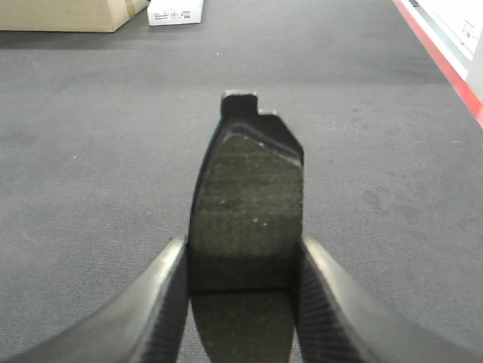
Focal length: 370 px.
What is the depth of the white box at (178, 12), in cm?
97.0
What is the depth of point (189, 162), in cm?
52.3
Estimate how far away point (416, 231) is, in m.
0.408
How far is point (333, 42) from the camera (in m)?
0.846
